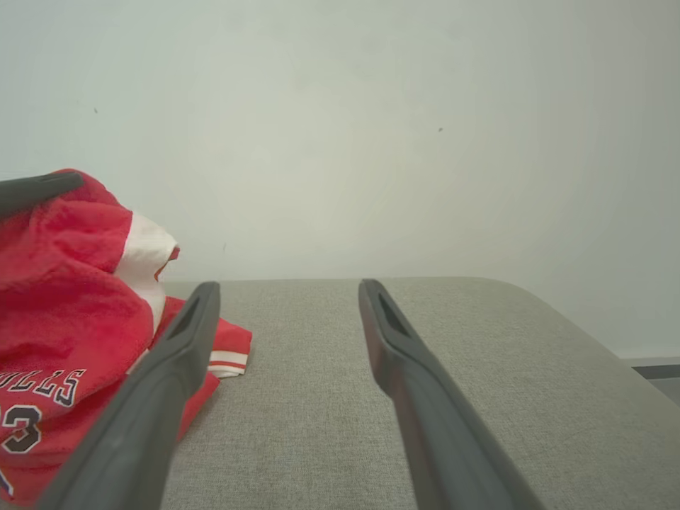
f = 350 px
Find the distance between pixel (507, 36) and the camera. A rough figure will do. 57 centimetres
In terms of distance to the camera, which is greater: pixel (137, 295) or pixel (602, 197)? pixel (602, 197)
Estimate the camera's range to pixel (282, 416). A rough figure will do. 26 centimetres
